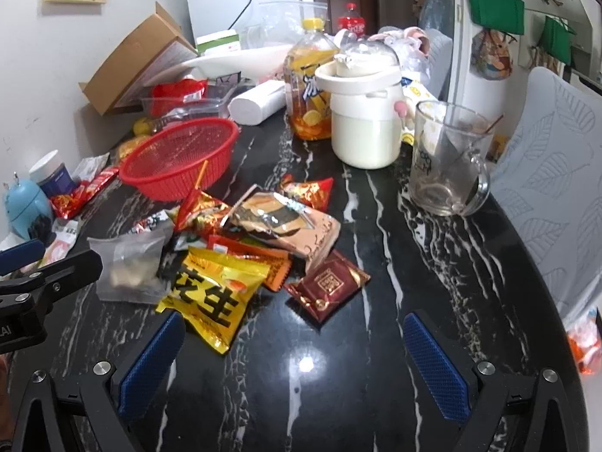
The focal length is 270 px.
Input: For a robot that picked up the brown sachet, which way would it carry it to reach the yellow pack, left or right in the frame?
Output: left
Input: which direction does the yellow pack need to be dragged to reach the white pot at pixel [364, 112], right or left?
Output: right
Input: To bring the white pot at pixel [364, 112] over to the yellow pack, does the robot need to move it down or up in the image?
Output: down
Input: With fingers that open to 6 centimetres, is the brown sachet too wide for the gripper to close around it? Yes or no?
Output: no
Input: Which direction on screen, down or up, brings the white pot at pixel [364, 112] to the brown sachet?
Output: down
